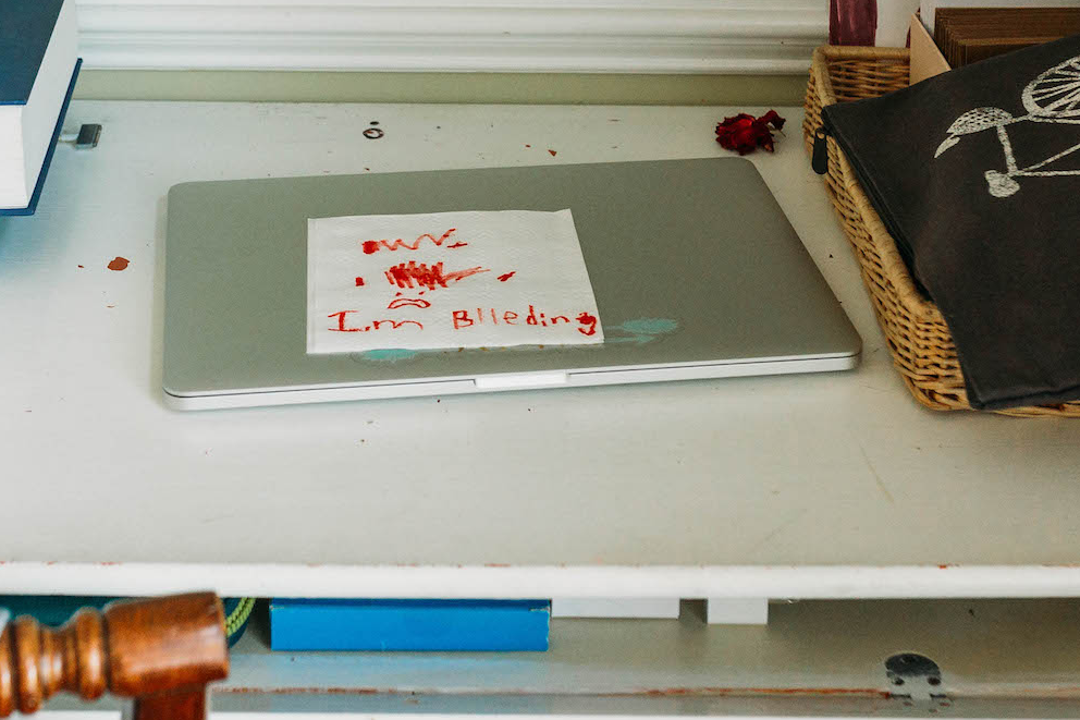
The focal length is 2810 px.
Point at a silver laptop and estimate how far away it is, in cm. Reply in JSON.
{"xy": [637, 257], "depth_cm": 160.7}
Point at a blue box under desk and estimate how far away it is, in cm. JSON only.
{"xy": [406, 625], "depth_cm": 141.4}
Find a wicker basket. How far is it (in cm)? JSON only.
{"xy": [937, 349], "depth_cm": 146.7}
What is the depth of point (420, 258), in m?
1.60
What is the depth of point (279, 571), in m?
1.36
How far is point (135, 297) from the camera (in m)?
1.62
